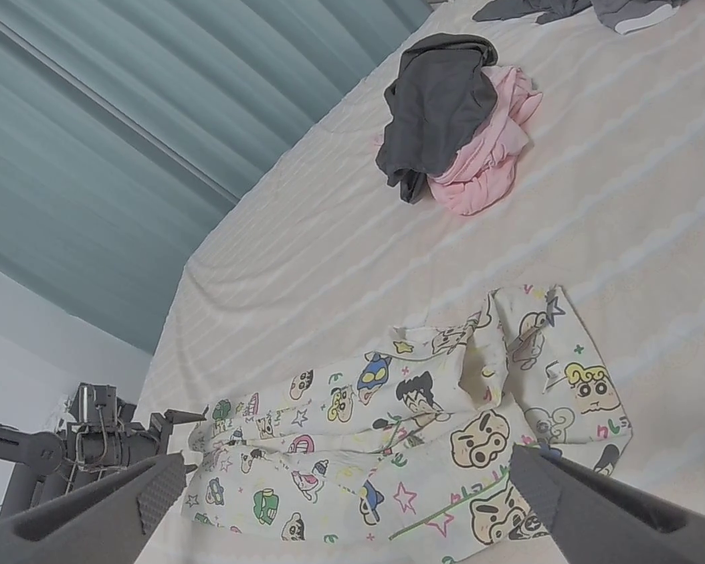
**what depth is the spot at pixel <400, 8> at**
128.2 centimeters.

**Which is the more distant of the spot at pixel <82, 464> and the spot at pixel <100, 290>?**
The spot at pixel <100, 290>.

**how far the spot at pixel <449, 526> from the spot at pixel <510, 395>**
10.9 centimeters.

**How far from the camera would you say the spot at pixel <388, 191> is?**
59.4 centimeters.

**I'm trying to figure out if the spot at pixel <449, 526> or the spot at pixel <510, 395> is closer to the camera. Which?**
The spot at pixel <449, 526>.

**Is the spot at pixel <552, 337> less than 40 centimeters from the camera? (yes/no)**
Yes.

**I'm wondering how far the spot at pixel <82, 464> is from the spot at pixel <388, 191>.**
62.9 centimeters.

